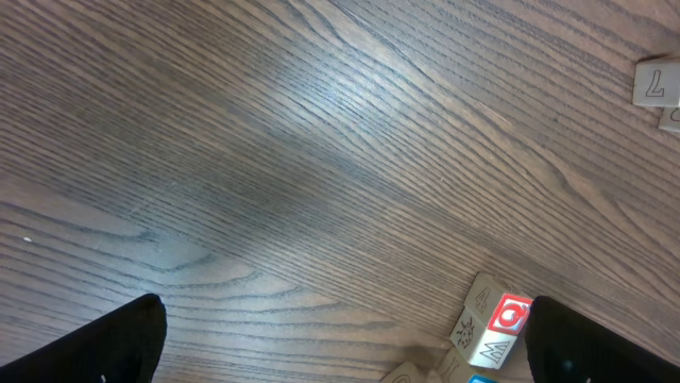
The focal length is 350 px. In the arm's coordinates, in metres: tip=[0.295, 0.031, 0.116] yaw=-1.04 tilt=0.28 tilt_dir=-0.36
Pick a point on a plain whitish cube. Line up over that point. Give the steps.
Plain whitish cube: at (482, 345)
Going straight down, the gripper lands at: (295, 191)
Offset right in the picture ≈ 0.127 m
Offset up in the picture ≈ -0.113 m
Picture right, in the arm's axes = (cos(yaw), sin(yaw)) = (cos(-1.04), sin(-1.04)) = (0.506, -0.862)
Picture up, in the arm's axes = (-sin(yaw), cos(yaw)) = (0.862, 0.506)
Move = offset right * picture right + offset up * picture up = 0.127 * (0.506, -0.862) + (-0.113) * (0.862, 0.506) = (-0.033, -0.167) m
Goal = tip + move = (0.295, 0.031) + (-0.033, -0.167) = (0.262, -0.136) m
Distance to move = sqrt((-0.033)^2 + (-0.167)^2) = 0.170 m
Lined up to begin with (within 0.02 m)? 0.170 >= 0.02, so no
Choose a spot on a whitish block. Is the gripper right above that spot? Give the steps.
Whitish block: at (657, 72)
Going straight down, the gripper lands at: (295, 191)
Offset right in the picture ≈ 0.241 m
Offset up in the picture ≈ 0.074 m
Picture right, in the arm's axes = (cos(yaw), sin(yaw)) = (cos(-1.04), sin(-1.04)) = (0.506, -0.862)
Picture up, in the arm's axes = (-sin(yaw), cos(yaw)) = (0.862, 0.506)
Move = offset right * picture right + offset up * picture up = 0.241 * (0.506, -0.862) + 0.074 * (0.862, 0.506) = (0.186, -0.170) m
Goal = tip + move = (0.295, 0.031) + (0.186, -0.170) = (0.481, -0.139) m
Distance to move = sqrt(0.186^2 + (-0.170)^2) = 0.252 m
Lined up (within 0.02 m)? 0.252 >= 0.02, so no
